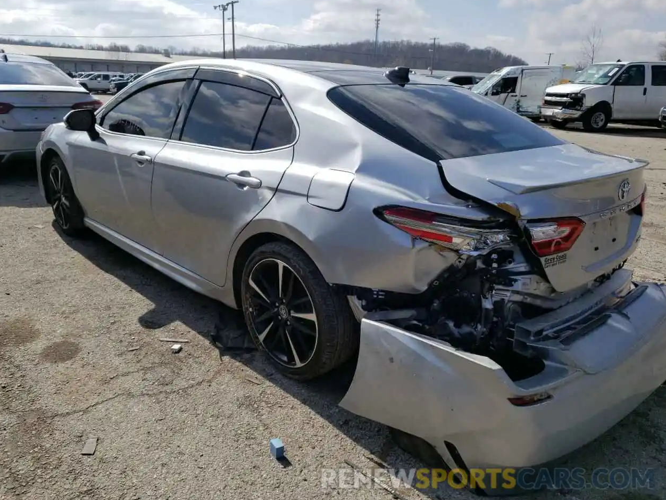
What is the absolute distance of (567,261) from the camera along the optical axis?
2201 millimetres

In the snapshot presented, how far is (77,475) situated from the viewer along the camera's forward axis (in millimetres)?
2232

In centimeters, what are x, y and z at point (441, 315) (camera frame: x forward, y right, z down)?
(222, 45, 27)

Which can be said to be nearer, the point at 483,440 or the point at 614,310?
the point at 483,440

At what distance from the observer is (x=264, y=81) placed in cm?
303

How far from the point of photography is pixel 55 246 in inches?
192

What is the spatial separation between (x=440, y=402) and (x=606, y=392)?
69 centimetres

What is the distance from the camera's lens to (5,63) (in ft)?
23.8

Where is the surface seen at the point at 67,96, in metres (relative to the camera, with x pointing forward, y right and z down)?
(6.96, -3.46, -2.00)

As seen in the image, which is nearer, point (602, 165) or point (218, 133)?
point (602, 165)

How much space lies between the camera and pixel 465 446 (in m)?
2.07

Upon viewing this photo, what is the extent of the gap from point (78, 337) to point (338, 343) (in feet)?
5.84

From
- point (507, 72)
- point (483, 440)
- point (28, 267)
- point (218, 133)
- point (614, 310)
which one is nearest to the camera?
point (483, 440)

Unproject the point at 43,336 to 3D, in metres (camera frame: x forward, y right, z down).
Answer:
(3.31, -1.80, 0.54)

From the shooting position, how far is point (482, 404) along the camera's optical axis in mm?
1956

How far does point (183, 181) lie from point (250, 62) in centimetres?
84

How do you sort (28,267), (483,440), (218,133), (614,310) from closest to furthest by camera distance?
(483,440), (614,310), (218,133), (28,267)

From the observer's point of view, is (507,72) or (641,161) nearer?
(641,161)

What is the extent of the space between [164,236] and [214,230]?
63 centimetres

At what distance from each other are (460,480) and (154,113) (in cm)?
301

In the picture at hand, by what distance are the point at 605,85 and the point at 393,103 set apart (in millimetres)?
16759

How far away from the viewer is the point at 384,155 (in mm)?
2376

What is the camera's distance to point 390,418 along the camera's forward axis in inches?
88.6
